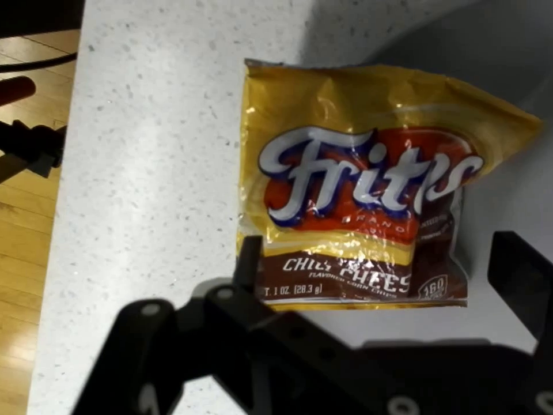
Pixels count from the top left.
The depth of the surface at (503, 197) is 20.9 cm.
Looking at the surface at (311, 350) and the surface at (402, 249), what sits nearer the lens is the surface at (311, 350).
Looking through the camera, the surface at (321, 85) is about 14.2 cm away.
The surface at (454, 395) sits 7.7 cm from the camera.
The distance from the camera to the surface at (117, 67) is 19.3 cm.
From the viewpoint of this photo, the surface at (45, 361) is 27.5 cm away.
